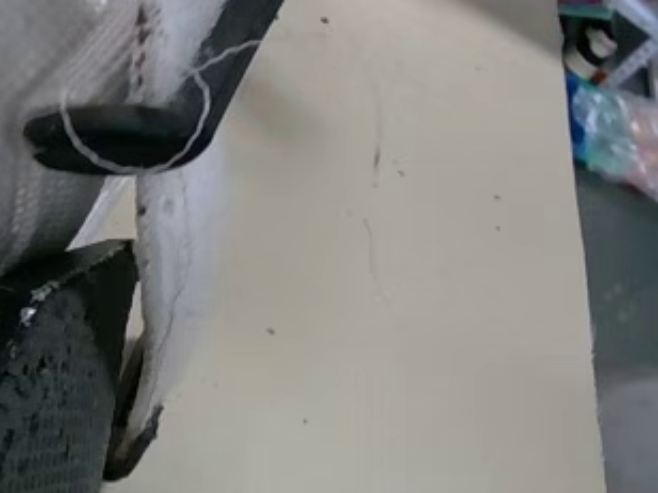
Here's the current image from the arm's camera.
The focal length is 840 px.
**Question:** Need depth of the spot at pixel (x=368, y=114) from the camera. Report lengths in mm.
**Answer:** 197 millimetres.

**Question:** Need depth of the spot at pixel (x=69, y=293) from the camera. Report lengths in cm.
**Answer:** 7.7 centimetres.

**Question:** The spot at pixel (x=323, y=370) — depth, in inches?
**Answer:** 6.2 inches.

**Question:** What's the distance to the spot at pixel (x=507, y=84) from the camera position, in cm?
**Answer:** 23.7 centimetres.

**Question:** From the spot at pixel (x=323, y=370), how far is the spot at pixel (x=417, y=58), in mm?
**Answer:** 99 millimetres.

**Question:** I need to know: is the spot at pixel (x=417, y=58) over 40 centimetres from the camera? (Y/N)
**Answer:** N.

